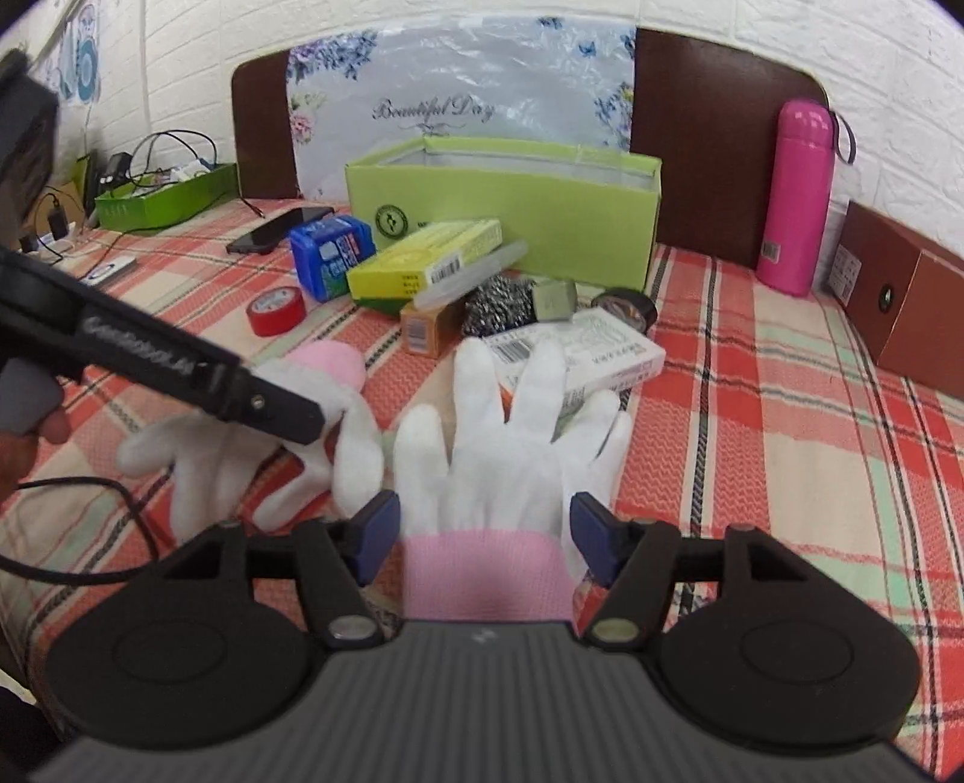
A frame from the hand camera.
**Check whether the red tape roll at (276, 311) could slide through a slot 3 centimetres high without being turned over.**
Yes

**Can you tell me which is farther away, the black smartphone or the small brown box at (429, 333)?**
The black smartphone

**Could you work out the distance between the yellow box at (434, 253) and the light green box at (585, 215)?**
12.2 centimetres

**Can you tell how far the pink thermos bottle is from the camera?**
28.3 centimetres

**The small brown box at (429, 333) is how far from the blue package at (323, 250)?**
12.1 centimetres

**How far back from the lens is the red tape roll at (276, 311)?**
29.9 centimetres

